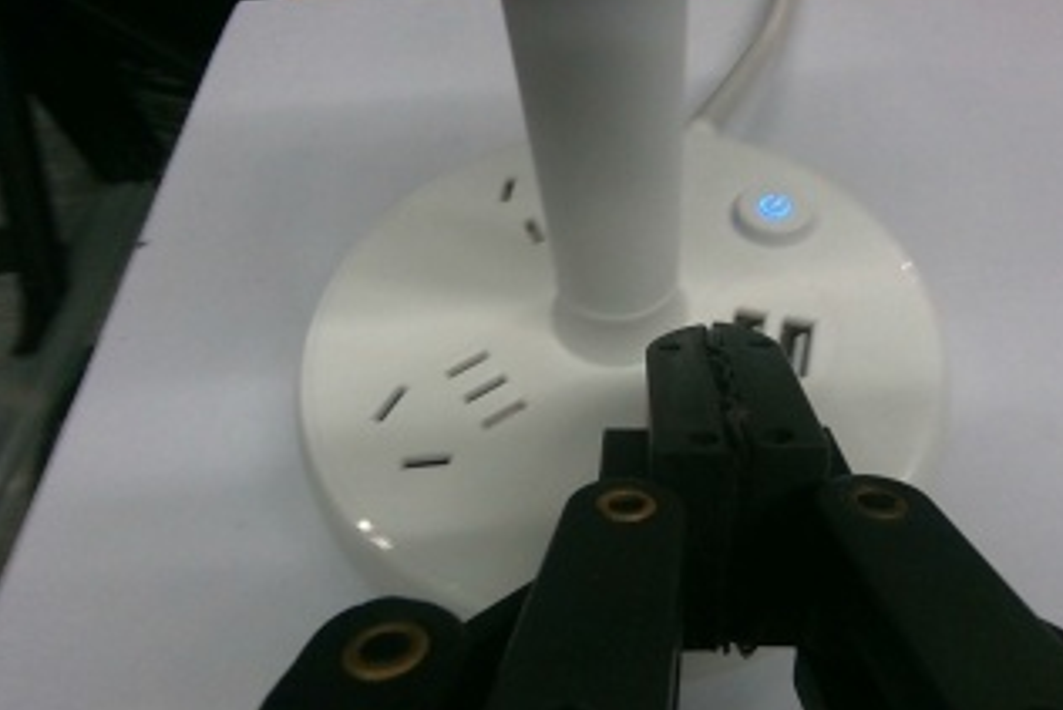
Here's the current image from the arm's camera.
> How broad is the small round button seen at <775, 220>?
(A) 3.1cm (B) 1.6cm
(B)
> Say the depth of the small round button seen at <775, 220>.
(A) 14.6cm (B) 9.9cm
(A)
